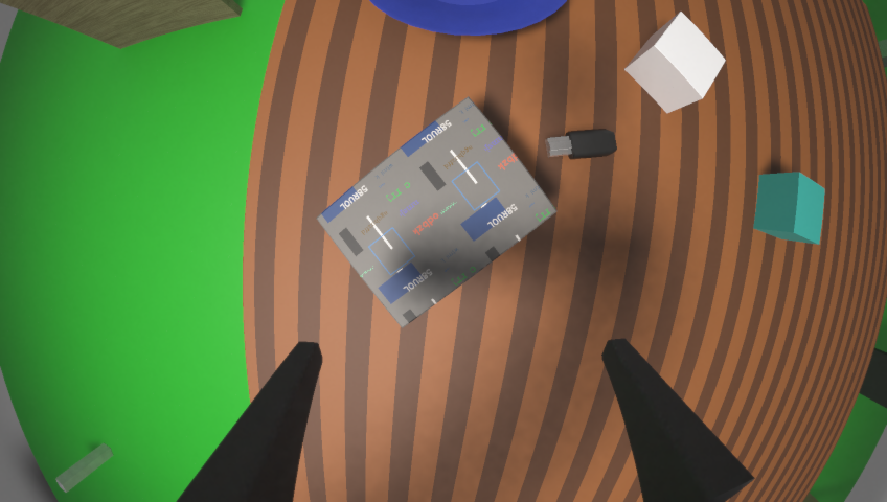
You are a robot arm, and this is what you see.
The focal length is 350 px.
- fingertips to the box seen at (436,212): 84 mm
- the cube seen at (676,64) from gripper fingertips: 210 mm
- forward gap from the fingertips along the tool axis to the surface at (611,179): 129 mm
